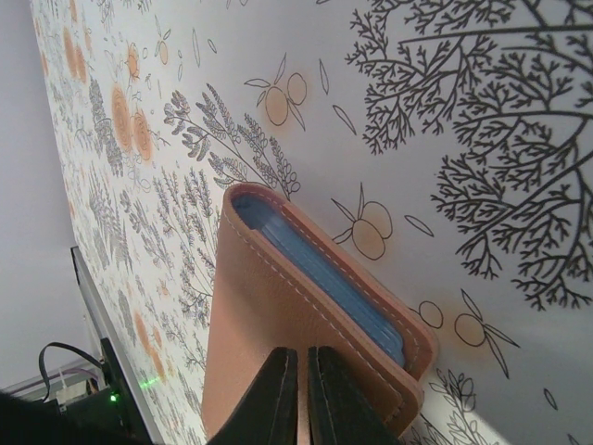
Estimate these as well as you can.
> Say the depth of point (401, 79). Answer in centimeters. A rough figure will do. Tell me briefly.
Roughly 8 centimeters from the viewpoint.
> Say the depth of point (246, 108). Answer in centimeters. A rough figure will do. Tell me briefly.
Roughly 13 centimeters from the viewpoint.
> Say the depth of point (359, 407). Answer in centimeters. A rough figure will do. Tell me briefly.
Roughly 6 centimeters from the viewpoint.
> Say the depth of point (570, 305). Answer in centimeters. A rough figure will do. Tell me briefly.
Roughly 6 centimeters from the viewpoint.
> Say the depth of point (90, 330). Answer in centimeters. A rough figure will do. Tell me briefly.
Roughly 73 centimeters from the viewpoint.
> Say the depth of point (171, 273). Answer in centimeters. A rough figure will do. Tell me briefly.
Roughly 24 centimeters from the viewpoint.
